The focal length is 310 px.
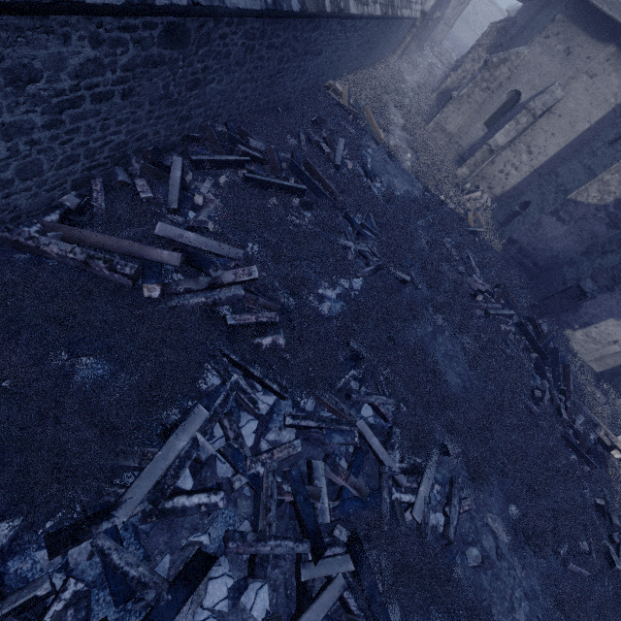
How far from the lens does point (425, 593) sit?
4.57m

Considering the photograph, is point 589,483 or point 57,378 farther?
point 589,483

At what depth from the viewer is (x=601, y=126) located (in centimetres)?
1334

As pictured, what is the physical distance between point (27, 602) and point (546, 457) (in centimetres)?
992

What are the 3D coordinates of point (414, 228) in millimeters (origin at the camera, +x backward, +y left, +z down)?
(-10070, -3383, -2659)

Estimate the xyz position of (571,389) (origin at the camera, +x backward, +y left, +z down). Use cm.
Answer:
(-1018, -857, 259)

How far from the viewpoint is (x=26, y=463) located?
3068 millimetres

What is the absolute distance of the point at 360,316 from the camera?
21.5ft

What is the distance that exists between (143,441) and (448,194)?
46.0 feet

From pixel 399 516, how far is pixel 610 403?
1213 centimetres

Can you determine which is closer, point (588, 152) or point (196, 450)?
point (196, 450)

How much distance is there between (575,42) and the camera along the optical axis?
12797 millimetres

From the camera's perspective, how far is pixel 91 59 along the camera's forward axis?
3.63 metres

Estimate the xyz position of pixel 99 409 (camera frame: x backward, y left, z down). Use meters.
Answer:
(-3.67, 2.50, 1.18)

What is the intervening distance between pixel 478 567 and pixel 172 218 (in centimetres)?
832

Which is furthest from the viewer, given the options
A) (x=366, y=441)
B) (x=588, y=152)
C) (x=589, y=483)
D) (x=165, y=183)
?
(x=588, y=152)

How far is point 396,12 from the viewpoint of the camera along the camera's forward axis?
1405 centimetres

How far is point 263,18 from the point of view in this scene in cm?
600

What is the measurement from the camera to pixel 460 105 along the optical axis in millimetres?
16156

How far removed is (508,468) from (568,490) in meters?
2.92

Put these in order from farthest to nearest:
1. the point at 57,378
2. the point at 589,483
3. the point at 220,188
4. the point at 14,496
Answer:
the point at 589,483 > the point at 220,188 > the point at 57,378 > the point at 14,496

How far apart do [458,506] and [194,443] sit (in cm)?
492
